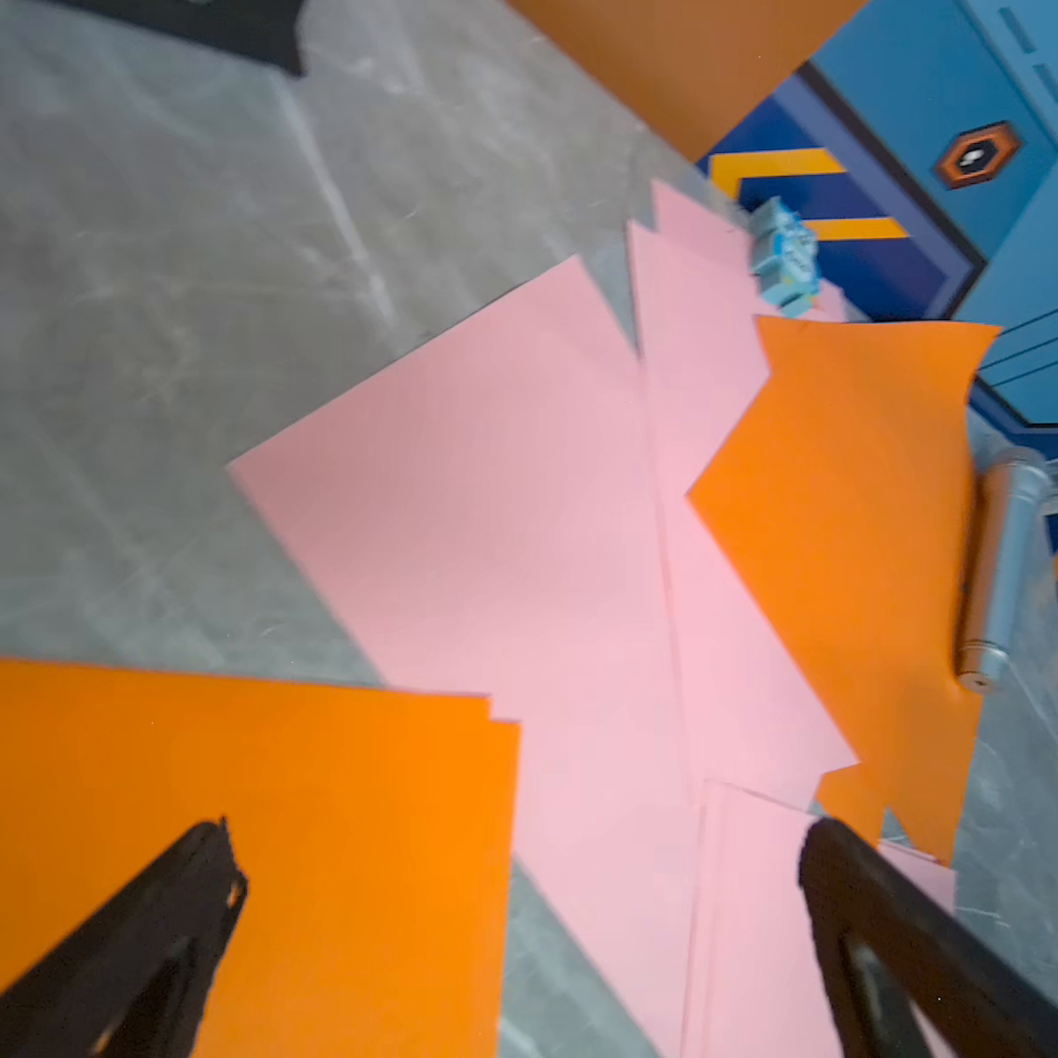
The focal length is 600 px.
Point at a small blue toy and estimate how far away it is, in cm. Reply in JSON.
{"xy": [785, 245], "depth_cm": 40.9}
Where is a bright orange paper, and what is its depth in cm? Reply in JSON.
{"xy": [833, 493], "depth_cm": 40.4}
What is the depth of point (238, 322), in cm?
21.1
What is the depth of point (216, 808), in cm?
17.6
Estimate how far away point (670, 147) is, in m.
0.410
